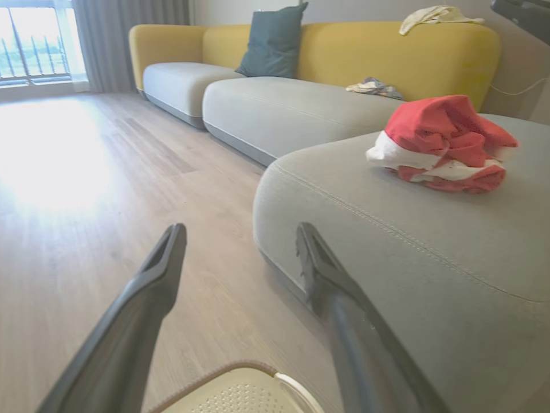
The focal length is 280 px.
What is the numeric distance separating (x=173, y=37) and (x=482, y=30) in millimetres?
2353

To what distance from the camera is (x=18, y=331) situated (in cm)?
57.4

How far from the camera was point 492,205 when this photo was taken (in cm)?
45.0

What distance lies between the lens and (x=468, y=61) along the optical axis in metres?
1.16

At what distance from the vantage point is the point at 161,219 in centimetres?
97.1

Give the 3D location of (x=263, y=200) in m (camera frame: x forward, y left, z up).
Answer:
(0.646, 0.028, 0.014)

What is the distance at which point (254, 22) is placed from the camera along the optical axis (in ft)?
6.04

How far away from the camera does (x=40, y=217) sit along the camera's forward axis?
931 mm

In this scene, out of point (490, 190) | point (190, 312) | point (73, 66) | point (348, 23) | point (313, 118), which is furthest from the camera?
point (73, 66)

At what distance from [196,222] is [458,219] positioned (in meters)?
0.78

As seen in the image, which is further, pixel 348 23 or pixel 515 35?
pixel 348 23

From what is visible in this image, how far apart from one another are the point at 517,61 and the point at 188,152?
1.57 metres

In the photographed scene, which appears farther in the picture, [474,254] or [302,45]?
[302,45]

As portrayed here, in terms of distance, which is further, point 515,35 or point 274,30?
point 274,30

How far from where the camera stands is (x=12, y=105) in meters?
2.27

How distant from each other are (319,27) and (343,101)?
80.0 cm

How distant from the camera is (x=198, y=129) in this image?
190.8 centimetres

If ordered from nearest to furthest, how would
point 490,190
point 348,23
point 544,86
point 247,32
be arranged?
point 490,190
point 544,86
point 348,23
point 247,32

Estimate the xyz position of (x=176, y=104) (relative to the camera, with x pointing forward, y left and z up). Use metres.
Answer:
(1.917, 0.698, 0.722)

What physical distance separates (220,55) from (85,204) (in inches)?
74.70

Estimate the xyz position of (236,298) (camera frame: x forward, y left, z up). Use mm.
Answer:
(717, 99, -234)

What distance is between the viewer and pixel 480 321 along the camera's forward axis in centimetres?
35.6

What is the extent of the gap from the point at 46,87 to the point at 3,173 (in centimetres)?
209.2
